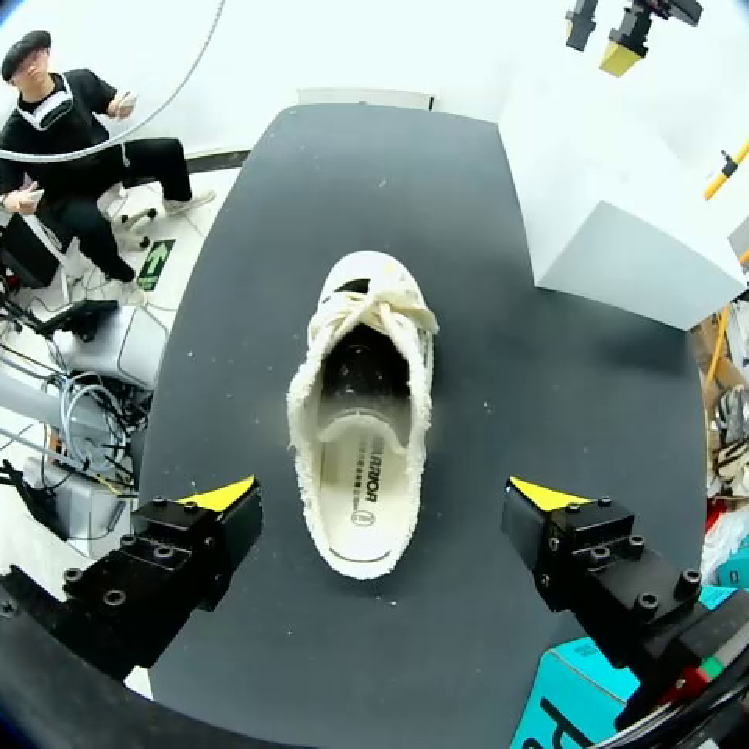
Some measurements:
Ignore everything else; how wide is the shoe at 358,397, in inches? Return JSON. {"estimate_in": 3.0}
Tell me the distance between the camera and the insole at 364,495. Give it in inches. Return JSON. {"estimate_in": 9.0}
What distance is the shoe at 358,397 from the camera at, in inches? Return JSON. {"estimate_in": 7.7}
